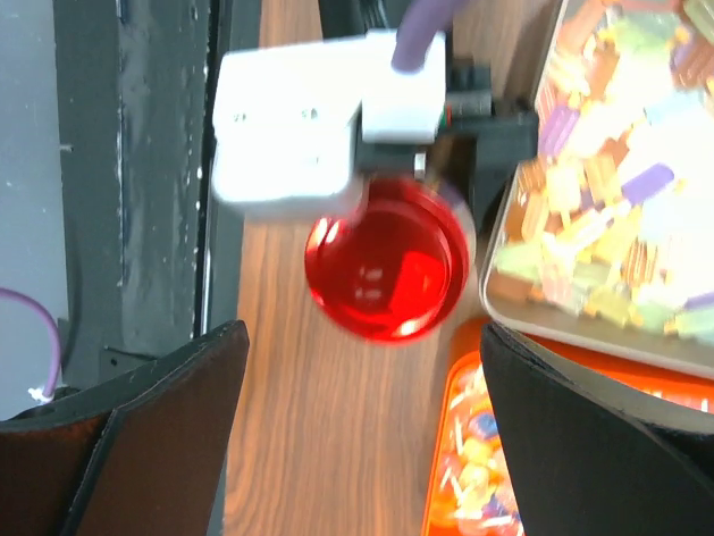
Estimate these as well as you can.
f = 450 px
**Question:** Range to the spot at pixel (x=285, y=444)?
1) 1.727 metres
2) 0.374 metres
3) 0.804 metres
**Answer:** 2

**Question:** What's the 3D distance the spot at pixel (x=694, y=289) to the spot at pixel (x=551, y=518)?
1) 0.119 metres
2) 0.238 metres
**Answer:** 2

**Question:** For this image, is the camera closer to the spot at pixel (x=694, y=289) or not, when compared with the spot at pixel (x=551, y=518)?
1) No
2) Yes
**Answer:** 1

